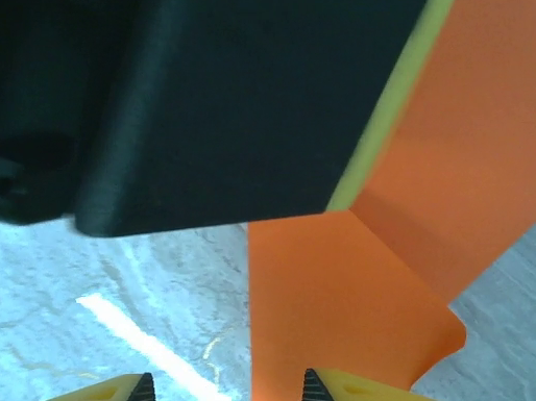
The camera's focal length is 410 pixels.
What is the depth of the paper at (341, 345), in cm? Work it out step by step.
Real size ~ 7.2 cm
Opposite edges: (252, 347), (463, 344)
Apparent size = sqrt((463 - 252)**2 + (347 - 344)**2) = 211 px
Depth = focal length * real size / apparent size = 410 * 7.2 / 211 = 14.0 cm
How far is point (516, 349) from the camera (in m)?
0.132
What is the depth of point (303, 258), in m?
0.149
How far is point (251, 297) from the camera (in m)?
0.155
